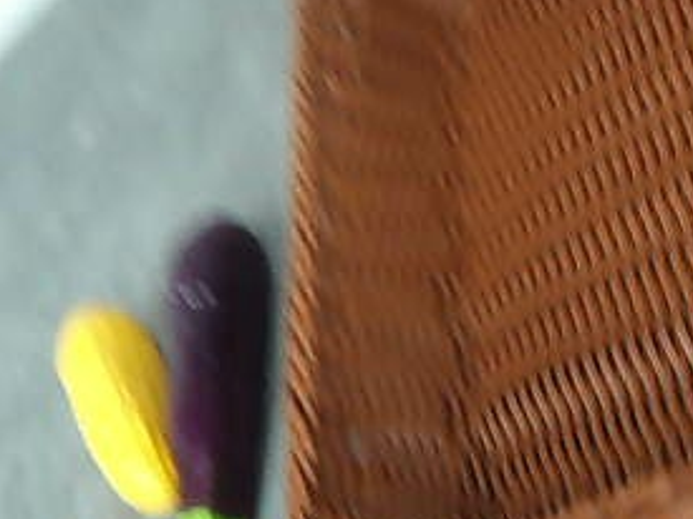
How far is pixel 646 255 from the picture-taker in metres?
0.326

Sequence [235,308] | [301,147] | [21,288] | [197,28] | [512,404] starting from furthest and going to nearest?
[21,288] → [197,28] → [235,308] → [301,147] → [512,404]

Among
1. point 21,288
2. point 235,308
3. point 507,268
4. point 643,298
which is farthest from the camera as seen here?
point 21,288

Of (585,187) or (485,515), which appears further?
(585,187)

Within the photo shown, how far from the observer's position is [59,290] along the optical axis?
674mm

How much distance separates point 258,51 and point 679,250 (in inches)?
12.65

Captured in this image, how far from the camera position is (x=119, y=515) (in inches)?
20.87

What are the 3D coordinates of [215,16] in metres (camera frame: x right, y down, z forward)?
(-0.069, -0.130, 0.645)

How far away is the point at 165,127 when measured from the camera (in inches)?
25.33

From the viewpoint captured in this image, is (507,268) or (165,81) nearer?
(507,268)

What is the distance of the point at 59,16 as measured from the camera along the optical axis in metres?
0.847

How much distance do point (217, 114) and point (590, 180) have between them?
28.7 cm

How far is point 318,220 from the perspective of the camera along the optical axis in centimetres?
37.6

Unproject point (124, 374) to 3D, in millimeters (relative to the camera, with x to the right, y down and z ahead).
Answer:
(-97, 51, 510)

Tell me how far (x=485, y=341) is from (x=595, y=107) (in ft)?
0.273

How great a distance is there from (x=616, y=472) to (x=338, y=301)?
105 mm

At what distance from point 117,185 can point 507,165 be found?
32.8 cm

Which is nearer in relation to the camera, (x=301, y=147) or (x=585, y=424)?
(x=585, y=424)

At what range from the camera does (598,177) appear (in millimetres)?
355

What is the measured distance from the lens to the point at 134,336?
0.534 m

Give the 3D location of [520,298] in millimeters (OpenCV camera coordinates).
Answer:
(55, 12, 361)

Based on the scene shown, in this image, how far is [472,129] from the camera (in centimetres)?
41.5

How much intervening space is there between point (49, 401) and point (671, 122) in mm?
407
